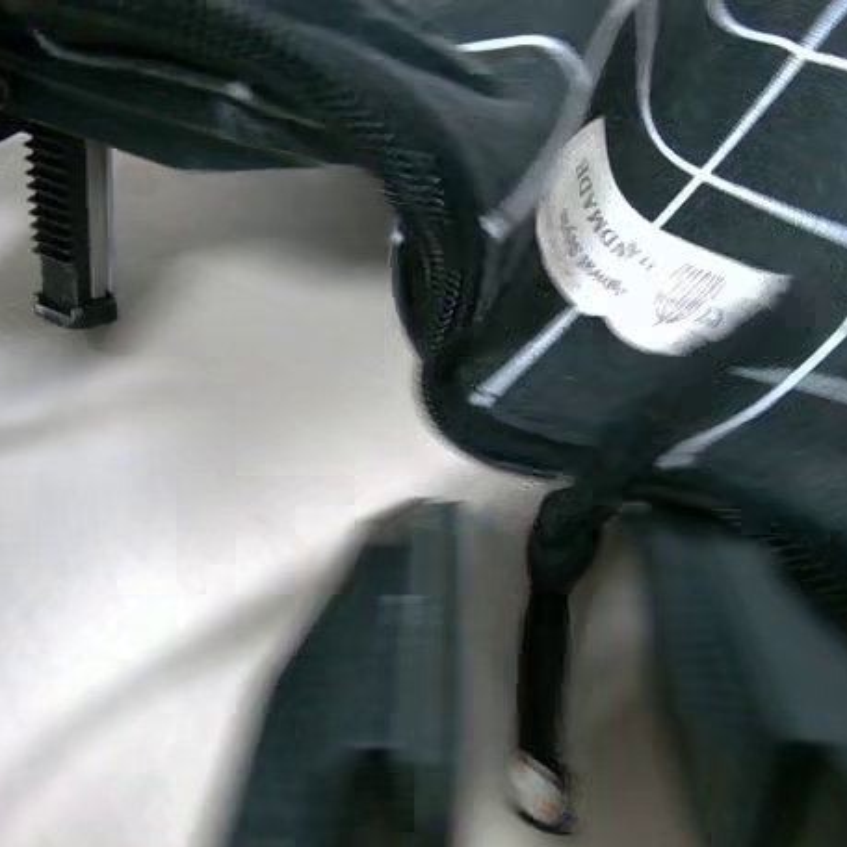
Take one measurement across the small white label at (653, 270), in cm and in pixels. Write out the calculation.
Physical size ≈ 3.5 cm
Opposite edges: (552, 183), (728, 334)
Size in pixels = √((728 − 552)² + (334 − 183)²) = 232 px
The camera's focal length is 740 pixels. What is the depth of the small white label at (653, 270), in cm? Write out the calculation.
Depth = focal length × physical size / size in pixels = 740 × 3.5 / 232 = 11.2 cm
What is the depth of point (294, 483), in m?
0.13
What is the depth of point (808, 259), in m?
0.11
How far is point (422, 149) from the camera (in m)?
0.09
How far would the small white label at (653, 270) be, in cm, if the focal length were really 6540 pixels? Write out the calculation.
Depth = focal length × physical size / size in pixels = 6540 × 3.5 / 232 = 98.7 cm
